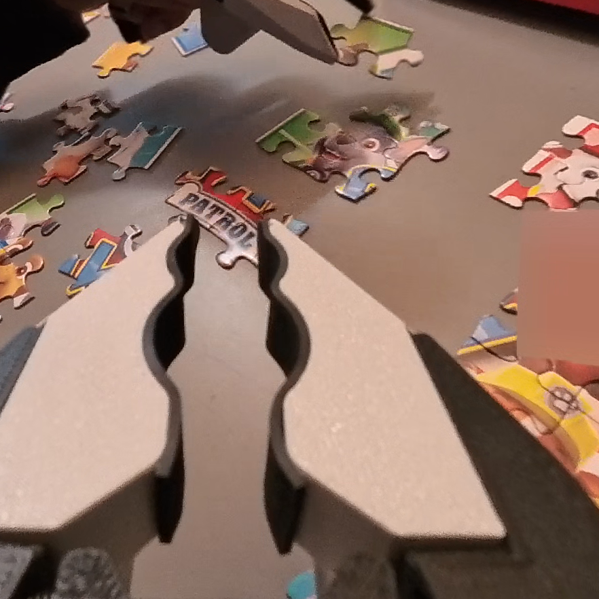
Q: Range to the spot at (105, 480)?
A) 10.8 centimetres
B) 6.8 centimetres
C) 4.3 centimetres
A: B) 6.8 centimetres
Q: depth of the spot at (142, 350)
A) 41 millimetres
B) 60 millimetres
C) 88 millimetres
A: C) 88 millimetres
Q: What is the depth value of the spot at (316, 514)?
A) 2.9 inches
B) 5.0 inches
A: A) 2.9 inches
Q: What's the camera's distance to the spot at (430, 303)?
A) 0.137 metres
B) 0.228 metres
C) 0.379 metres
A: B) 0.228 metres
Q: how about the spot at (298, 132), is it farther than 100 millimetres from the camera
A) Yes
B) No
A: A) Yes
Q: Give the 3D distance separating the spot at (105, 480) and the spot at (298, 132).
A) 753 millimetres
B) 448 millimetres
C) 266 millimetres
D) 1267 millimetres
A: C) 266 millimetres
